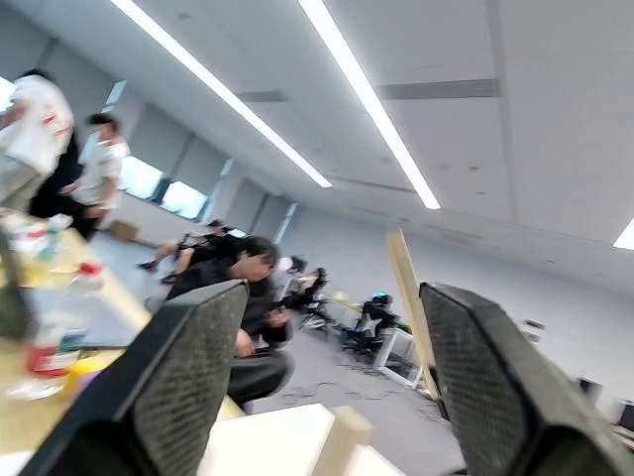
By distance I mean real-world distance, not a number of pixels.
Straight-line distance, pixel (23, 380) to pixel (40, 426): 11.0cm.
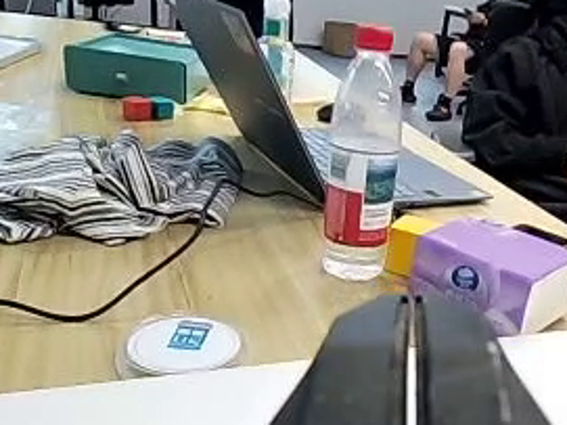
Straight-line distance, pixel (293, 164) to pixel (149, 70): 44.9cm.
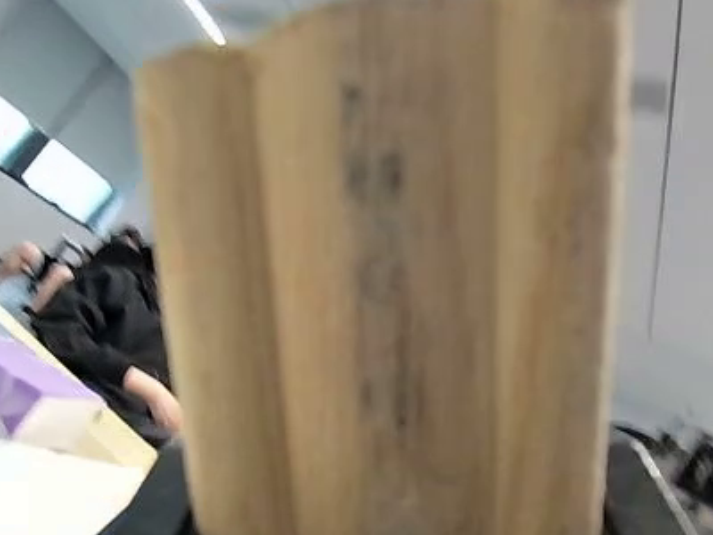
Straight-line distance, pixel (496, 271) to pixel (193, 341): 3.5cm.
